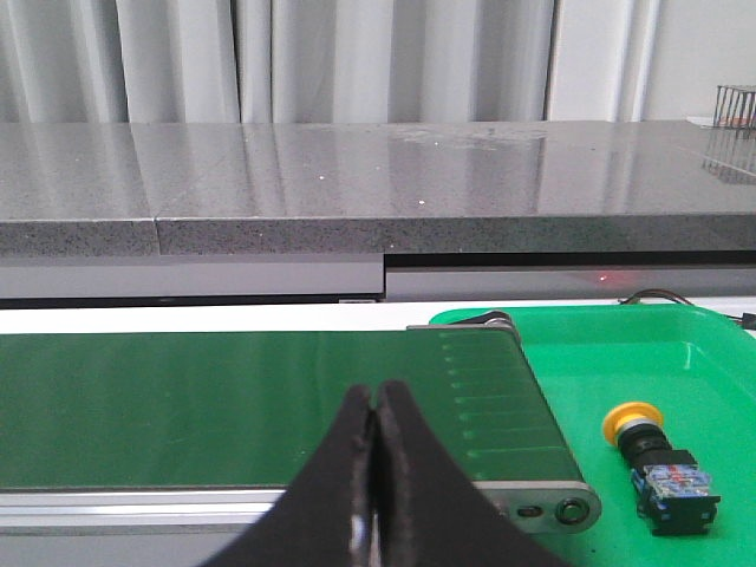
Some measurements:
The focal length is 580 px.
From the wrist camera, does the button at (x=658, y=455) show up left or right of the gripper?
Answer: right
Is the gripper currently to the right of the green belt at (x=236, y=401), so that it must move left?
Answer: yes
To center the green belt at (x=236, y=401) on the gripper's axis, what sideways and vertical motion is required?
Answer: 8.4 cm to the left, 11.9 cm down
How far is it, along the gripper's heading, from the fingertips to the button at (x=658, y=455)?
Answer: 18.9 cm
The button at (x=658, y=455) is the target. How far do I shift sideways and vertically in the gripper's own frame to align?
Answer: 16.3 cm to the right, 15.3 cm down
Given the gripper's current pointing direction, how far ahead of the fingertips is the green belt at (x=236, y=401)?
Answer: 19.2 cm
